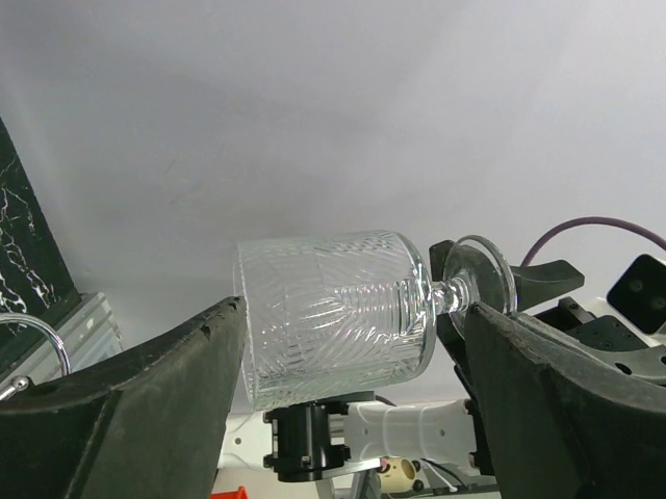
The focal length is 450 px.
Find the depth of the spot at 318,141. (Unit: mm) 598 millimeters
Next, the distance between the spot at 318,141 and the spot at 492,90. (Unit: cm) 22.8 centimeters
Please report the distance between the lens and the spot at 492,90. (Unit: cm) 54.0 centimeters
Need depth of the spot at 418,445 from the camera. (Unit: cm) 43.0 centimeters
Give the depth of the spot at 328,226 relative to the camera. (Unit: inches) 25.7 inches
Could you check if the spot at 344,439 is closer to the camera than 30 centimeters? no
